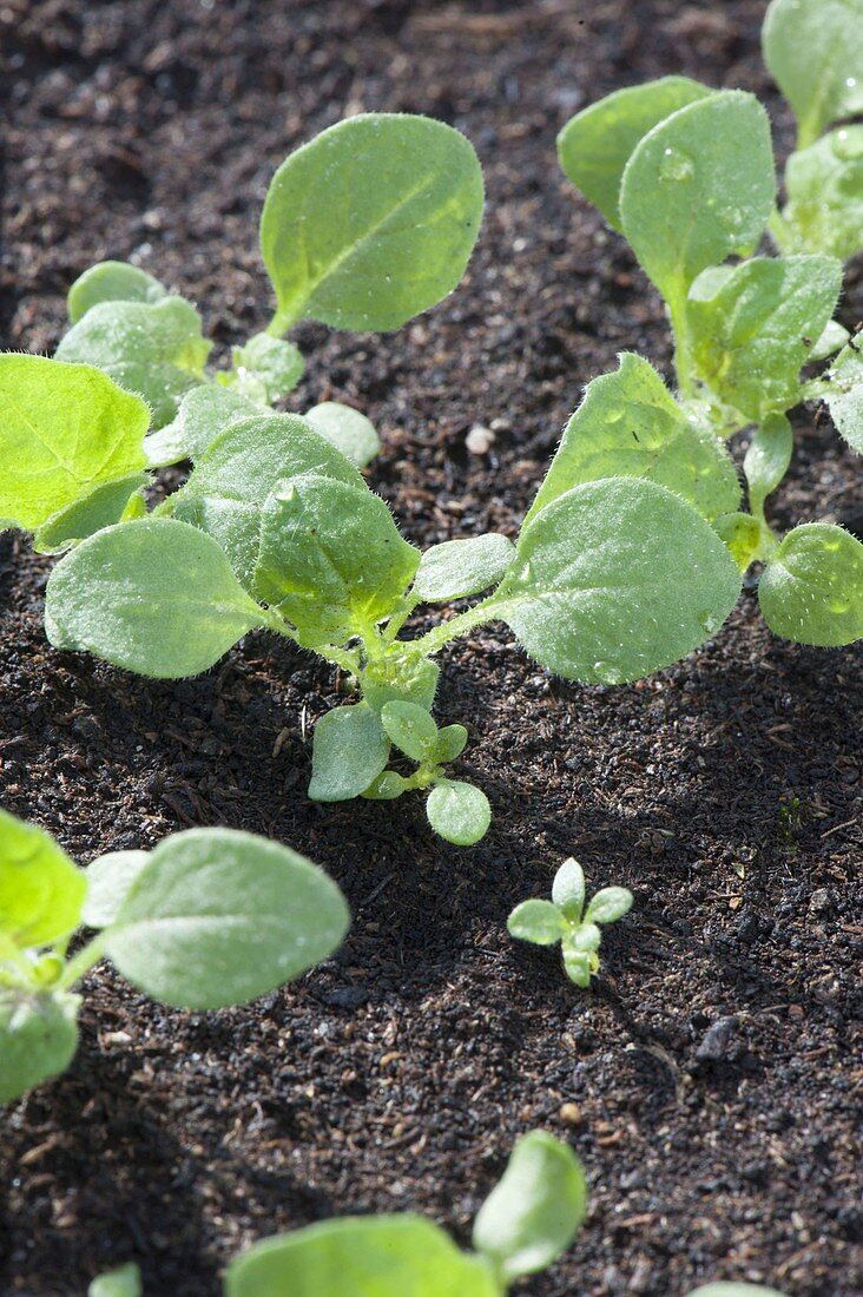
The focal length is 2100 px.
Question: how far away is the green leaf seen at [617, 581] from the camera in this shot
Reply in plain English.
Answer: Along the camera's viewing axis, the green leaf seen at [617, 581] is 0.179 meters out.

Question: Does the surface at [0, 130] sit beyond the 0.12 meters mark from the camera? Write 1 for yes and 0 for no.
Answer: 1

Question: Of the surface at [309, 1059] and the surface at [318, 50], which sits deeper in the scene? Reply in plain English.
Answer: Of the surface at [309, 1059] and the surface at [318, 50], the one sitting further away is the surface at [318, 50].

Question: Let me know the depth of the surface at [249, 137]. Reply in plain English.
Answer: From the lens, the surface at [249, 137] is about 0.251 meters away.

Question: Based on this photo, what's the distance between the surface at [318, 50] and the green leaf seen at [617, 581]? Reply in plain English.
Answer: The distance of the surface at [318, 50] from the green leaf seen at [617, 581] is about 0.109 meters.

